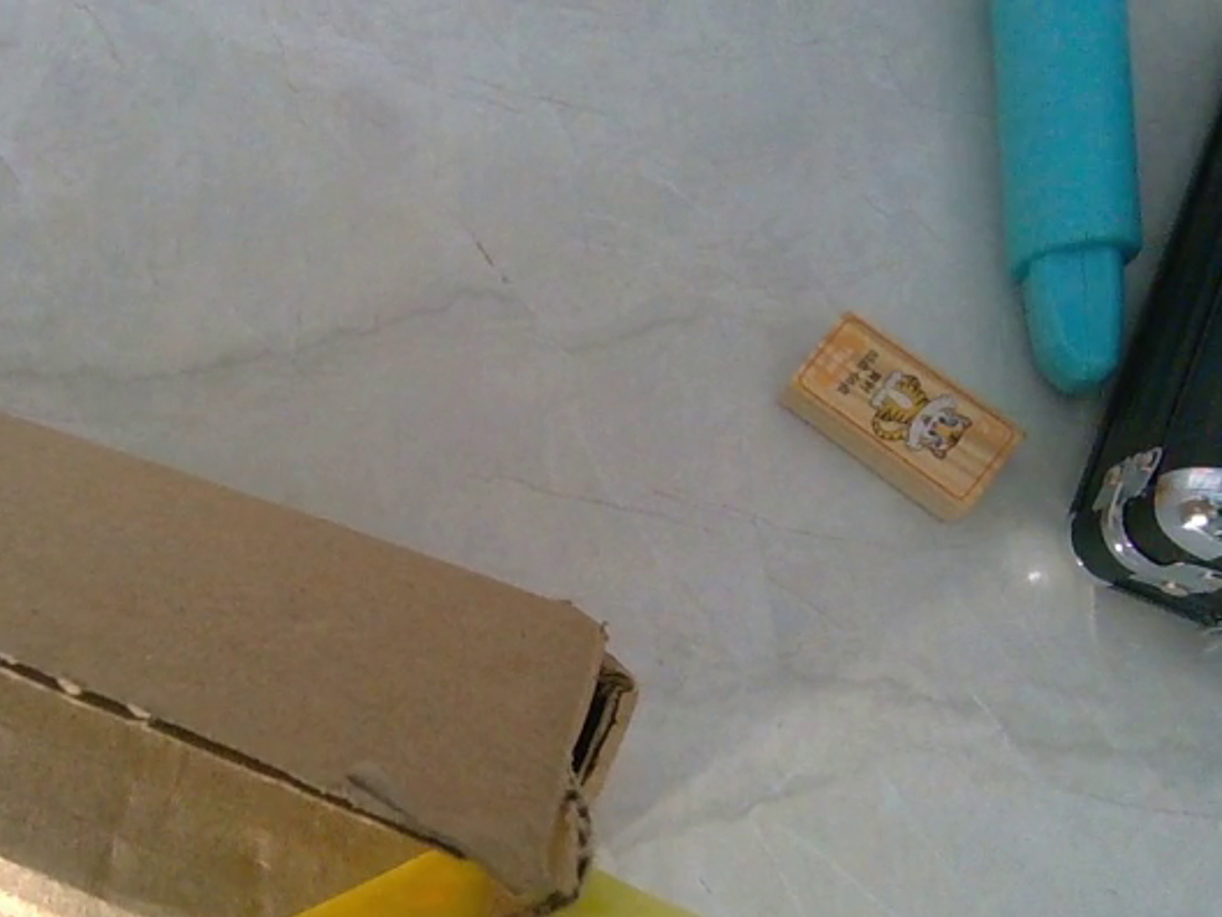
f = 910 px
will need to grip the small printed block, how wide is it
31 millimetres

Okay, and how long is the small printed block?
59 millimetres

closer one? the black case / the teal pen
the black case

